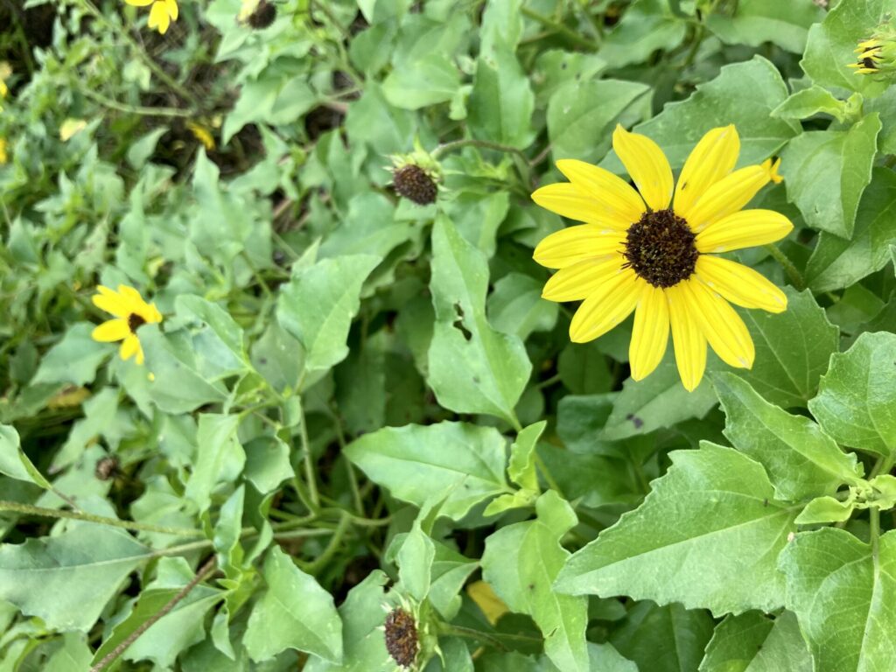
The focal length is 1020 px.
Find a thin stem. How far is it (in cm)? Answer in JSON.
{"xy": [136, 107], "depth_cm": 57.7}
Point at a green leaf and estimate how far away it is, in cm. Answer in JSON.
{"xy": [700, 531], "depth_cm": 23.4}
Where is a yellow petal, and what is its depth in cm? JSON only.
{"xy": [685, 339], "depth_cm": 25.0}
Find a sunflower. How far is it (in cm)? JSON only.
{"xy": [663, 251], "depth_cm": 24.8}
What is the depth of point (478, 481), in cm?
28.6
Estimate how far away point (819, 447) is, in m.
0.23
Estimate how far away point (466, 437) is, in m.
0.29
